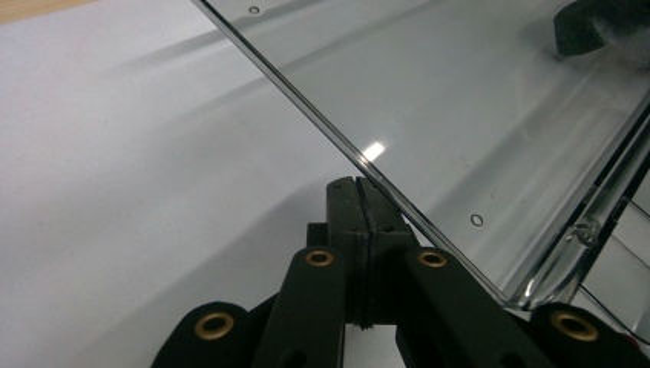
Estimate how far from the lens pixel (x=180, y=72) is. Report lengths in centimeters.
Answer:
13.5 cm.
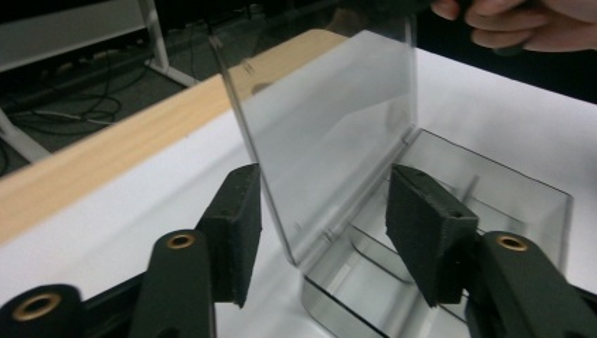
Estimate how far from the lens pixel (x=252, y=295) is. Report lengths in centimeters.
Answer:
20.6 cm.
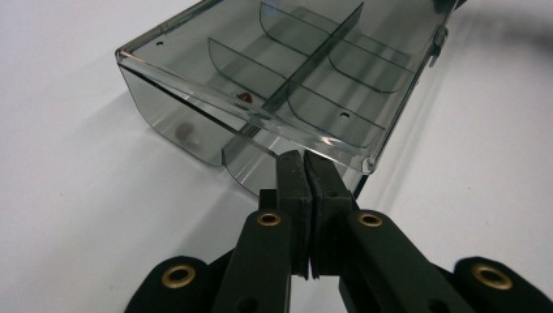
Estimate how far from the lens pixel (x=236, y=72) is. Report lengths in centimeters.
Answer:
20.0 cm.
